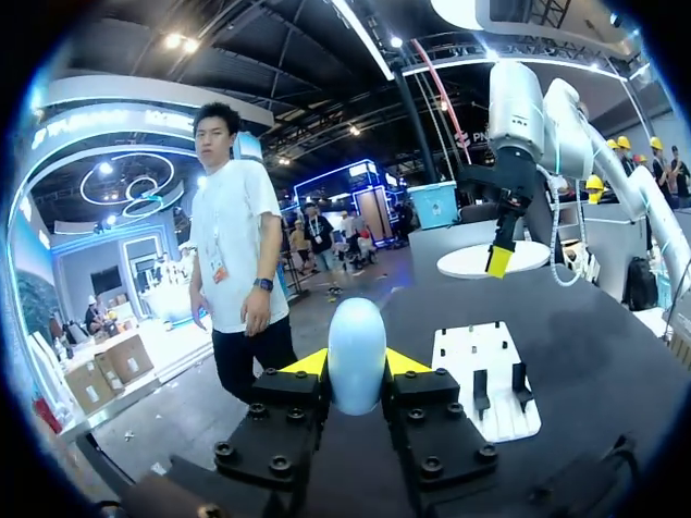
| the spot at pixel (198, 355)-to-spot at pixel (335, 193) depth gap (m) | 4.11 |
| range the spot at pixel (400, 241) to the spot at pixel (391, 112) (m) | 3.49 |
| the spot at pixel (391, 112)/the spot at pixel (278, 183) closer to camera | spot at pixel (391, 112) |
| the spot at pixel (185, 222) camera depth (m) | 4.34 |
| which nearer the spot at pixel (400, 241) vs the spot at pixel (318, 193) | spot at pixel (400, 241) |
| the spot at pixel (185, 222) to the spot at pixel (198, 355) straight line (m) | 3.60 |
